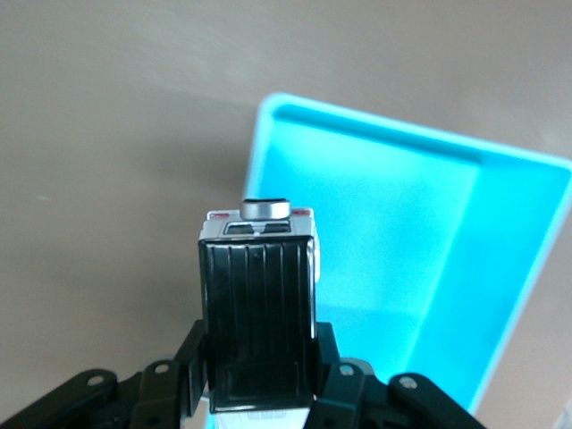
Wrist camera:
**Question:** How far from the camera would you say the surface at (335, 325) is (millimetres)? Number only.
**Answer:** 398

**Question:** I want the one farther from the camera, the jeep at (259, 313) or the surface at (490, 303).
**Answer:** surface at (490, 303)

**Question:** Of the surface at (309, 214) and the bin at (501, 269), which one is farther from the camera?
**Answer:** bin at (501, 269)

**Question:** Can you tell me whether the surface at (95, 345) or the surface at (213, 37) is closer to the camera?
**Answer:** surface at (213, 37)

**Question:** How far apart, point to point, are the jeep at (259, 313) and the bin at (501, 269) (millimetres)? Number only.
**Answer:** 266

**Question:** Check whether the distance from the camera to the surface at (408, 170) exceeds 200 mm. Write 1 for yes and 0 for no.
**Answer:** 1

**Question:** From where this photo was taken, how far away is the surface at (374, 67) (millimetres)? Number only.
**Answer:** 321

